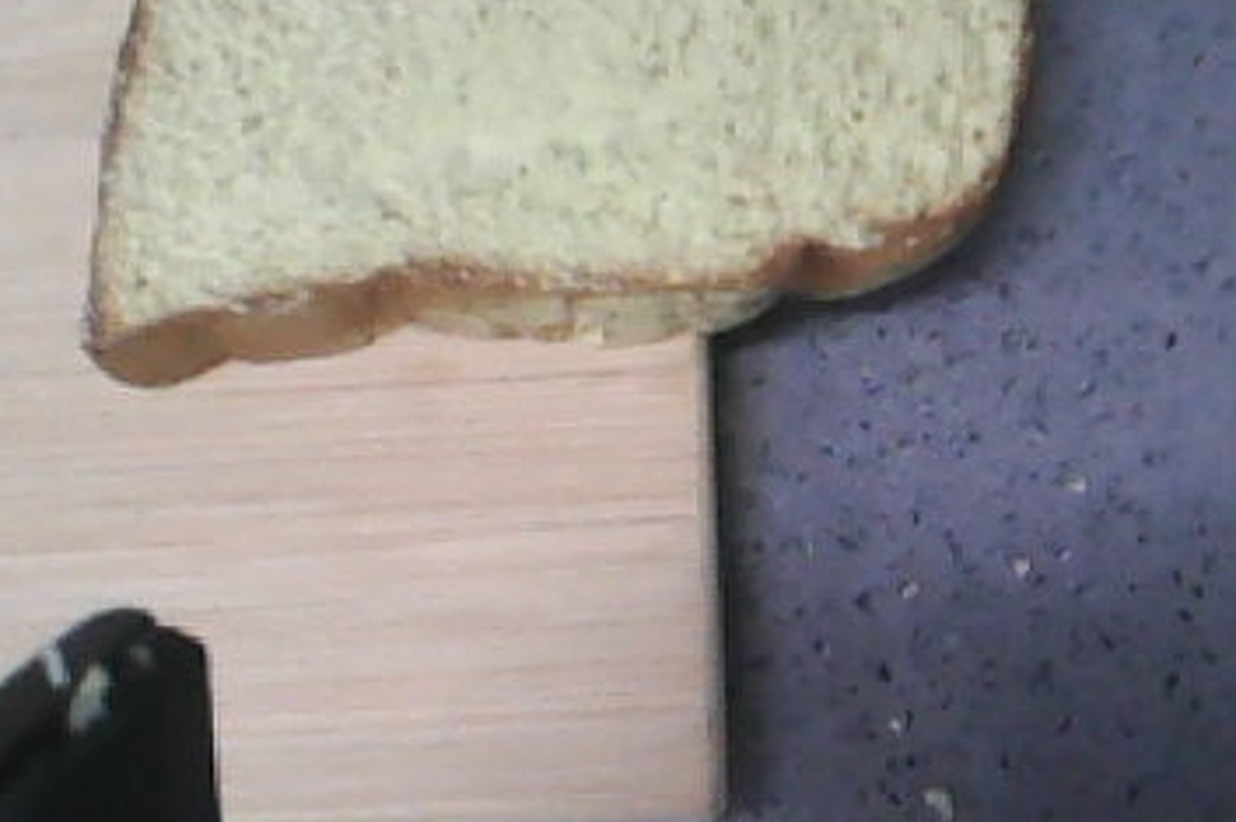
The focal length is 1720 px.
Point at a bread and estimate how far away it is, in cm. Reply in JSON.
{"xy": [561, 12], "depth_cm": 26.8}
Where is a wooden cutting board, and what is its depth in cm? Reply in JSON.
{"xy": [439, 550], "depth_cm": 25.0}
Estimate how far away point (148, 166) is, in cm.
25.8
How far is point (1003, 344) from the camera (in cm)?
27.7
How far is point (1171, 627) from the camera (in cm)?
25.8
